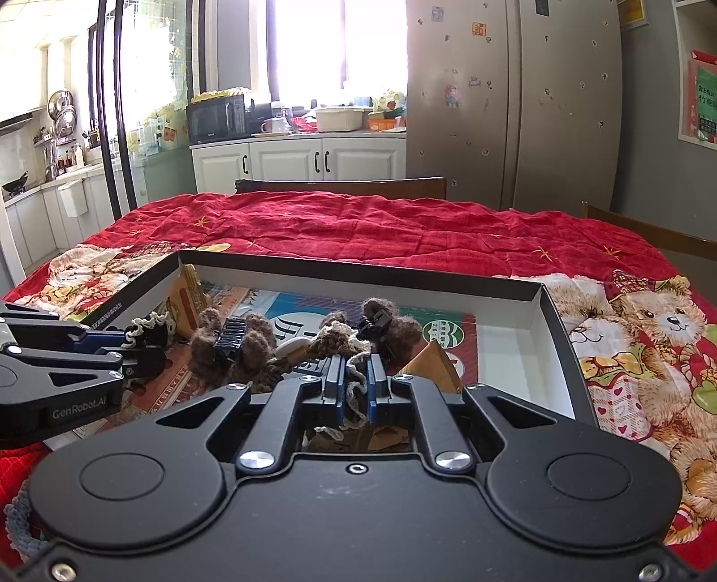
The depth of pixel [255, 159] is 6 ft.
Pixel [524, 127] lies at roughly 3 ft from the camera.
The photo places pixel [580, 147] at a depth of 3 ft.
